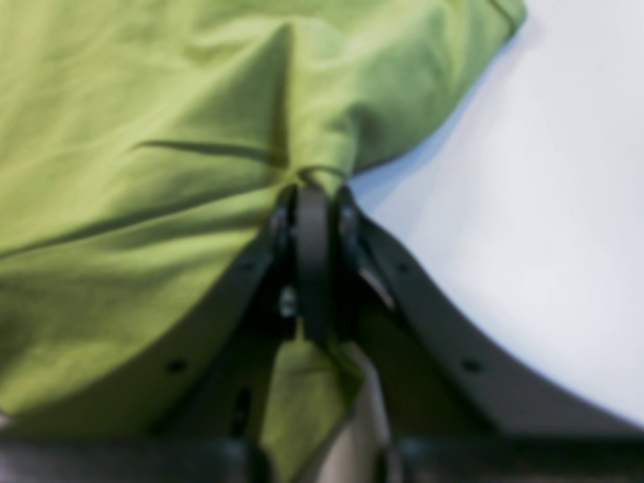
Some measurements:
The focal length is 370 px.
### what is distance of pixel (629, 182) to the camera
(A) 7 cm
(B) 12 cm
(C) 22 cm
B

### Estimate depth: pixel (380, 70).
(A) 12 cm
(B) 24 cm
A

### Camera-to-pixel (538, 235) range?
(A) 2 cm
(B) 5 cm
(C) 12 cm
C

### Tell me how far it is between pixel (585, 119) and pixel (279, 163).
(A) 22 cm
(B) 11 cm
B

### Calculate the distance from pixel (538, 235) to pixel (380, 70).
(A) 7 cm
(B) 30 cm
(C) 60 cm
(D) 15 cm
A

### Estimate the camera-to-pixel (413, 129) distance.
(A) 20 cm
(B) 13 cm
B

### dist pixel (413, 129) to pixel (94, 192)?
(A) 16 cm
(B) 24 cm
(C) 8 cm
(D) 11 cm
D

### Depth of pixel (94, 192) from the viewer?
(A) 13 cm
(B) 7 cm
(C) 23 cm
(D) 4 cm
A

